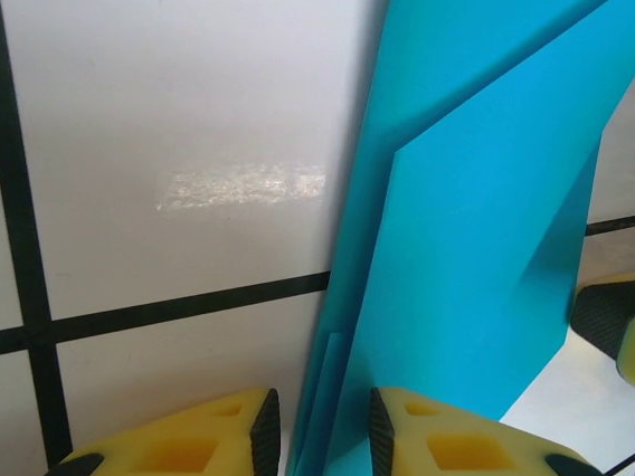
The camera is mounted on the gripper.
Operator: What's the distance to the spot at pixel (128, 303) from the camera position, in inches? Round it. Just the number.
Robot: 3
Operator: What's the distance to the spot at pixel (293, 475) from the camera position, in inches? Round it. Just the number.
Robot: 4
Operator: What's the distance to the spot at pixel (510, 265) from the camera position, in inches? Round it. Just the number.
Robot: 4
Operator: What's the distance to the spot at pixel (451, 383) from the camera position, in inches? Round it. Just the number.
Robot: 4
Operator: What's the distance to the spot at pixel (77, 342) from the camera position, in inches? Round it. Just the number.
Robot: 3
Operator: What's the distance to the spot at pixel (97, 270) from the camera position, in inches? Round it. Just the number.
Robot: 3
